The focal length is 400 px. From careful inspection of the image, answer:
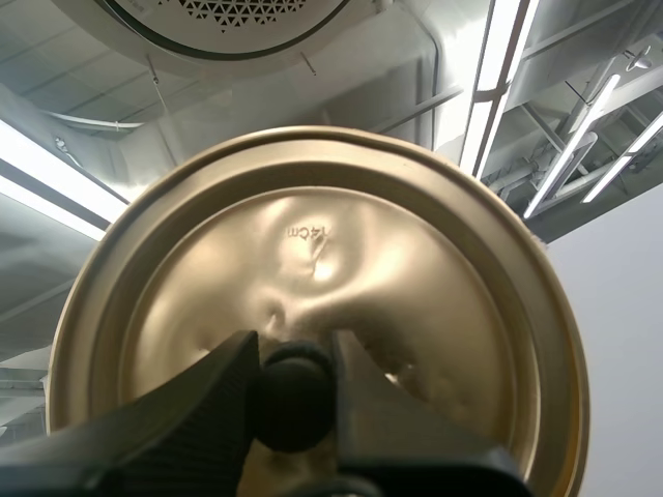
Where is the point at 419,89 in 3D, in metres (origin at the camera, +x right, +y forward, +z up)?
(0.408, 2.043, 0.805)

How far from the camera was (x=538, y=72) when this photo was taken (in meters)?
2.233

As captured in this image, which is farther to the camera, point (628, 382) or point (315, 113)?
point (315, 113)

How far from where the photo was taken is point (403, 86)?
6.541 feet

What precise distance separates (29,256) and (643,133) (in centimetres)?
422.4

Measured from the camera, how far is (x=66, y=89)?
1450 mm

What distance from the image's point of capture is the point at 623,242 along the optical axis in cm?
78.7

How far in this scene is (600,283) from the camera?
77.0cm

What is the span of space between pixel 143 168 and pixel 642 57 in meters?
2.967

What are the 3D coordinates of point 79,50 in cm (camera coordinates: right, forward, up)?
(-88.1, 135.3, 67.1)

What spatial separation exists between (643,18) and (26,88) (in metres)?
2.895

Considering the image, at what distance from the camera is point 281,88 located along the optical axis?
1.778 m

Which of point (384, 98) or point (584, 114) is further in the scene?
point (584, 114)

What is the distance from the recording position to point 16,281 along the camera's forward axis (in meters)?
2.012

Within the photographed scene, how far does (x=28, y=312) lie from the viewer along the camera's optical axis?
7.398 feet

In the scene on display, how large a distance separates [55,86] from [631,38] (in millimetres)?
2843

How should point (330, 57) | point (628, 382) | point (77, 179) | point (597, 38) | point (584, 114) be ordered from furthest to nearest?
1. point (584, 114)
2. point (597, 38)
3. point (330, 57)
4. point (77, 179)
5. point (628, 382)
